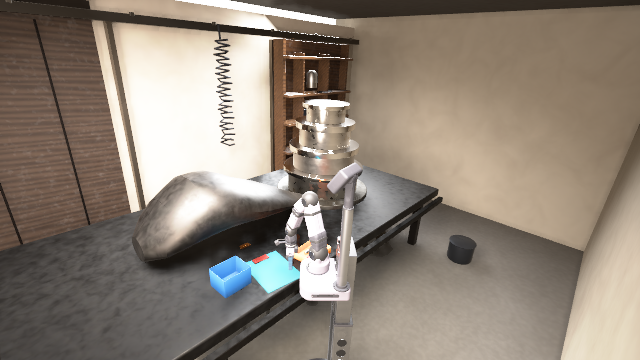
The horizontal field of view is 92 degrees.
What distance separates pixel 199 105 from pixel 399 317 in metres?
3.225

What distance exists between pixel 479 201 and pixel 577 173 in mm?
1231

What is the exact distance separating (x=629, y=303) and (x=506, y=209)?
3476 millimetres

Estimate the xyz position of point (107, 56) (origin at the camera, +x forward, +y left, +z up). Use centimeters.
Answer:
(296.1, 203.9, 118.5)

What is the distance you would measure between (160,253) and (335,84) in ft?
13.331

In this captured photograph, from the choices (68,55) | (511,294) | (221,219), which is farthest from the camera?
(511,294)

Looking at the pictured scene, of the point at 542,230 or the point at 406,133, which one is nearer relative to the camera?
the point at 542,230

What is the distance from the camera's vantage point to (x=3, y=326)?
1630 mm

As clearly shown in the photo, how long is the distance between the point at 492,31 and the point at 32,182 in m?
5.383

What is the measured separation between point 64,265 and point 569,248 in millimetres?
5347

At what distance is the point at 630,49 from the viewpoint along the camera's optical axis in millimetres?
3255

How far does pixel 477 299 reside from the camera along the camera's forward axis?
307.3cm

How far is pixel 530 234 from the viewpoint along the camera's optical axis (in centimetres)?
430.0

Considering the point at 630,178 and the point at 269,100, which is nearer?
the point at 630,178

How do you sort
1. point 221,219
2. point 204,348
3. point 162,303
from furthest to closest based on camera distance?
point 221,219 → point 162,303 → point 204,348

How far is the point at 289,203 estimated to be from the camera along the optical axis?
2640mm

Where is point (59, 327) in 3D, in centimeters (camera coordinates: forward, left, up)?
(164.0, 138.5, -78.4)

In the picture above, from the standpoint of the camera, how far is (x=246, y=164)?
14.894 feet

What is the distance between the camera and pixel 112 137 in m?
3.128

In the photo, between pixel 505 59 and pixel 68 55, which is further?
pixel 505 59

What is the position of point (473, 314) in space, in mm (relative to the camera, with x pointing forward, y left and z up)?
(2887, -1437, -1259)

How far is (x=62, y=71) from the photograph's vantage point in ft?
8.873

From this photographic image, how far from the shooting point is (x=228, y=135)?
4.179 meters
